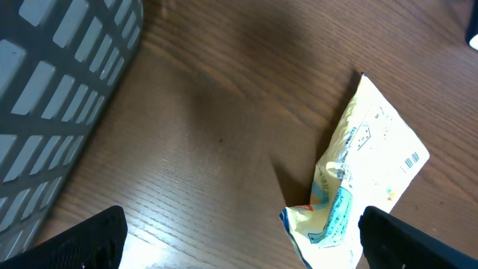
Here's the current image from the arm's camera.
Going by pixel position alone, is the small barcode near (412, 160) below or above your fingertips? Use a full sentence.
The small barcode near (412, 160) appears above the fingertips in the photo.
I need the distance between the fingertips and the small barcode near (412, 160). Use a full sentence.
Measured from the fingertips, the small barcode near (412, 160) is 25.6 cm away.
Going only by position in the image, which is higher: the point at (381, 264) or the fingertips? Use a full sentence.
In the image, the fingertips appear higher than the point at (381, 264).
